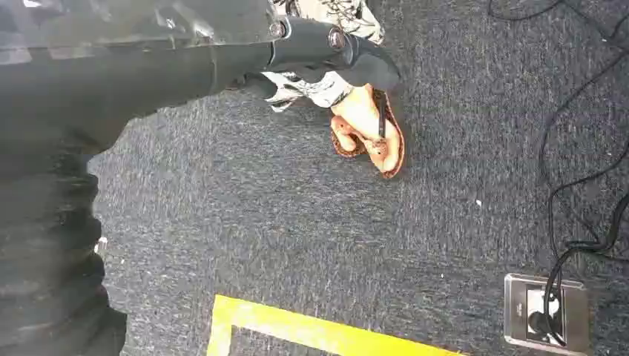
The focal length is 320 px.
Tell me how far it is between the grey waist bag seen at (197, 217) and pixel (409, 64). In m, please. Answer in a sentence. The camera can't see the grey waist bag from here.
what is distance of pixel (185, 274) to the camera
In m, please. Answer in a sentence. Measured from the camera, pixel (185, 274) is 0.839 m away.
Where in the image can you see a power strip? The camera can't see the power strip from here.
Point to a floor socket. (544, 311)
